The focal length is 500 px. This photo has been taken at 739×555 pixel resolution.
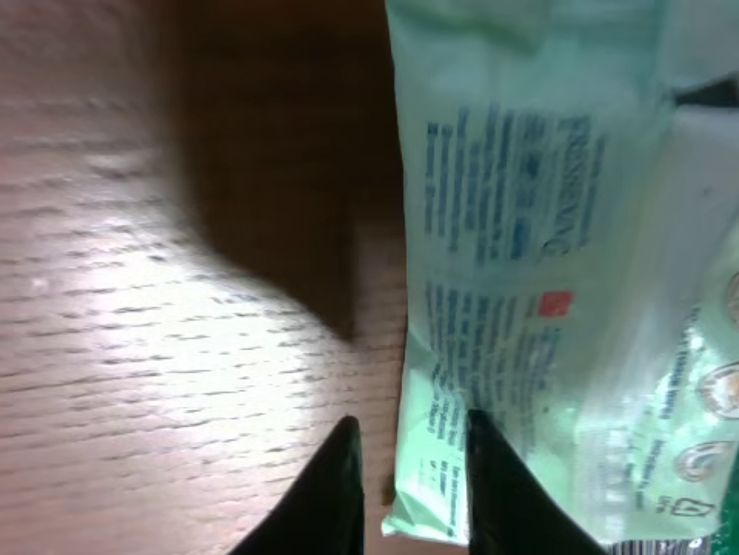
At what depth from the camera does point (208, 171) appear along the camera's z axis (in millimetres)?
86

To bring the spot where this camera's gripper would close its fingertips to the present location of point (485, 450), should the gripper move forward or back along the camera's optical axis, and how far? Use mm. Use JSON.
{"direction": "back", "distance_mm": 20}

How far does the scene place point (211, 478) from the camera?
0.391 ft

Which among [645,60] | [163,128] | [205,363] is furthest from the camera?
[205,363]

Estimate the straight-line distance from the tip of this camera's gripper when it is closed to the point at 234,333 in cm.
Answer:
4.1

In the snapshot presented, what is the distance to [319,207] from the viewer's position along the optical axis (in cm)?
9.3

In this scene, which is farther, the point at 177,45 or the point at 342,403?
the point at 342,403

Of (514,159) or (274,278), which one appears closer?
(514,159)

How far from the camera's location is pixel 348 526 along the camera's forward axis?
79 mm

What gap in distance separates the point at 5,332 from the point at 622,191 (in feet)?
0.35

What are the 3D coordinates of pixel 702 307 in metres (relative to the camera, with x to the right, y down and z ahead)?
(0.056, 0.005, 0.079)

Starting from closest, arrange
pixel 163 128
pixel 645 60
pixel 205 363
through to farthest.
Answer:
pixel 645 60 < pixel 163 128 < pixel 205 363

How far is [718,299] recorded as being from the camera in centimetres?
7.9

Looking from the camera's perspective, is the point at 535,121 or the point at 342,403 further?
the point at 342,403

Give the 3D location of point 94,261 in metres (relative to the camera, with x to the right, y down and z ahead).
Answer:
(-0.048, -0.003, 0.090)

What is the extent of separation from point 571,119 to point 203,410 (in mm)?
91

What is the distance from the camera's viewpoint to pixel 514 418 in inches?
3.56

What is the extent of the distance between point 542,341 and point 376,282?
0.04 meters

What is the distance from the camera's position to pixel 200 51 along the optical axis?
0.256ft

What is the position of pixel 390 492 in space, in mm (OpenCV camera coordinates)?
(6, 57, 133)

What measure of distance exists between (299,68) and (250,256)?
0.04 m

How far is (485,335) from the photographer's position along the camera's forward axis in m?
0.08

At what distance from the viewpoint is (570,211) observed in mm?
68

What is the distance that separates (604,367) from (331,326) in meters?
0.05

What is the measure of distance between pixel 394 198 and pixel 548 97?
0.125 ft

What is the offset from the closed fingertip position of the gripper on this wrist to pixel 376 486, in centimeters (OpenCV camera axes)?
(-0.4, 2.0, 3.6)

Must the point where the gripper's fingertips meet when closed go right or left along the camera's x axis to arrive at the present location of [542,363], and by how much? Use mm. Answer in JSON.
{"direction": "right", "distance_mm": 23}
